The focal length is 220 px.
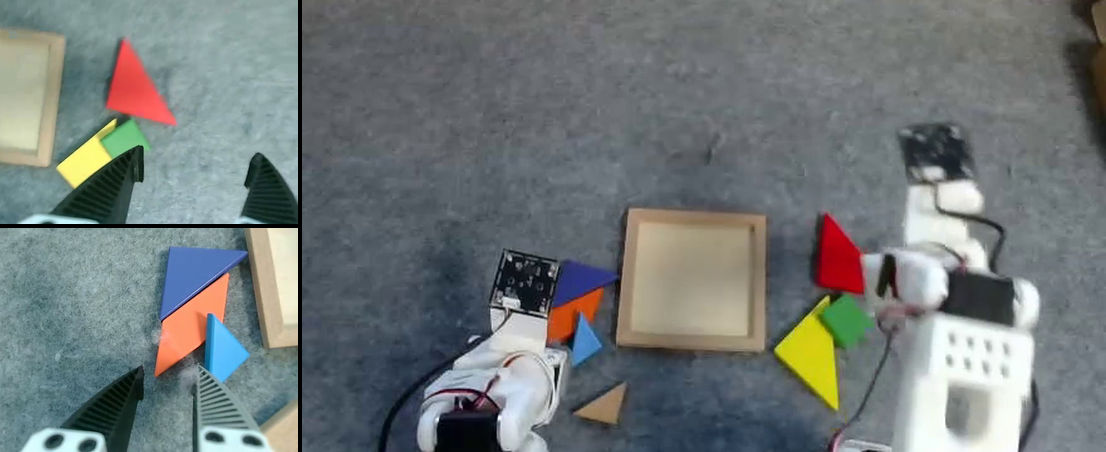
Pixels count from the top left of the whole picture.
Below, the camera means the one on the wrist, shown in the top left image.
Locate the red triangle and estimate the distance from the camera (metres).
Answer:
[134, 90], 0.211 metres

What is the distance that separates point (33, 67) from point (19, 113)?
1.67 inches

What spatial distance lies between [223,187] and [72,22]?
0.217 meters

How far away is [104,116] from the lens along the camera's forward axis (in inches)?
8.43

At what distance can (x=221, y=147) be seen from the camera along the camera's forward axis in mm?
221

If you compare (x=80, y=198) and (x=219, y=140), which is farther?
(x=219, y=140)

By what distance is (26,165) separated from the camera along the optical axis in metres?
0.209

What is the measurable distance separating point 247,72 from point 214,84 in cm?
3.7

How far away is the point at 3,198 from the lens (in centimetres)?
20.7

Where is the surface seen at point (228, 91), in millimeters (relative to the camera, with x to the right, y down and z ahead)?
(80, -21, 223)

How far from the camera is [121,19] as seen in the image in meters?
0.219

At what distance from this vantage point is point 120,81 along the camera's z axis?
0.688ft

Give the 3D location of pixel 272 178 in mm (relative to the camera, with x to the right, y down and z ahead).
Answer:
(52, 28, 93)

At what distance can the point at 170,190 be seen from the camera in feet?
0.713

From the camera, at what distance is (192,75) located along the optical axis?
0.221 m

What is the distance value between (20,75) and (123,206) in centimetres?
16.9

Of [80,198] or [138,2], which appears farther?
[138,2]

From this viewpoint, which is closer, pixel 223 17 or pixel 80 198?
pixel 80 198
